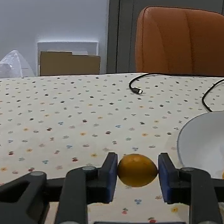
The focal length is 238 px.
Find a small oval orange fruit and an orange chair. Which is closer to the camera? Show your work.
Small oval orange fruit: at (137, 170), depth ≈ 13.2 cm
Orange chair: at (192, 38), depth ≈ 73.0 cm
Comparison: 13.2 < 73.0
Closer: small oval orange fruit
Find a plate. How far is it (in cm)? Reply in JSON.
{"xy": [205, 131], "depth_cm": 31.0}
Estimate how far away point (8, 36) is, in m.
1.524
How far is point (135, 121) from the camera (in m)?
0.370
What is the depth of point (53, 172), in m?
0.257
